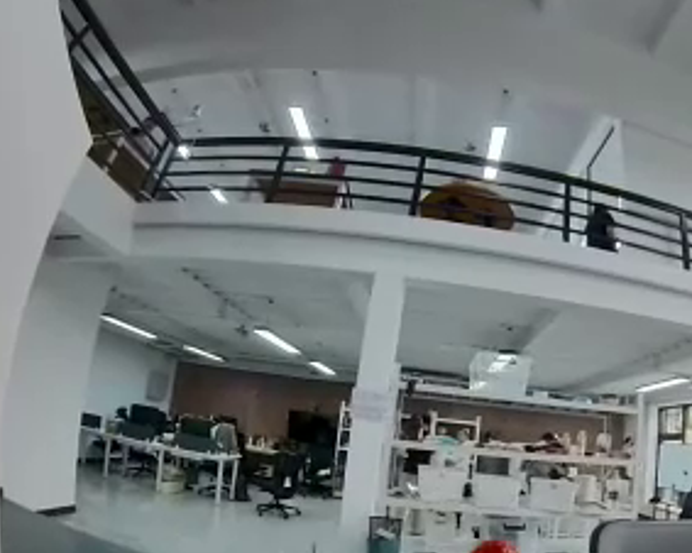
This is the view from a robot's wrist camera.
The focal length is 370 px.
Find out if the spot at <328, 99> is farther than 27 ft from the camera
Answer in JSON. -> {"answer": false}
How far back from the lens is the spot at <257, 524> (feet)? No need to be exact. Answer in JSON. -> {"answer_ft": 14}
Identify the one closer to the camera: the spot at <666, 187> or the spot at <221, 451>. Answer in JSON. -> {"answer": "spot at <666, 187>"}
